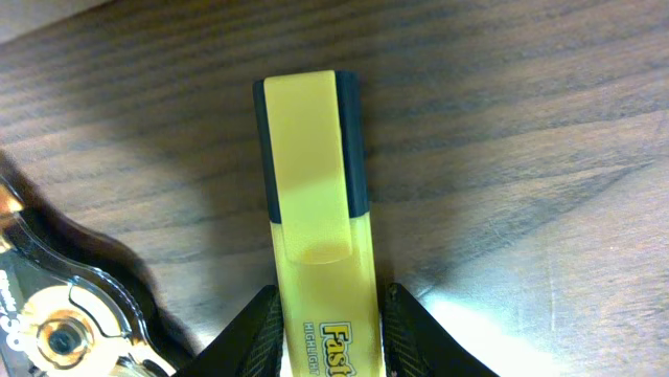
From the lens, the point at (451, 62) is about 8 cm away.
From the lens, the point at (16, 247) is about 9 cm away.
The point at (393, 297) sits 9 cm from the camera.
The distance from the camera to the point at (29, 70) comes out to 9 cm.
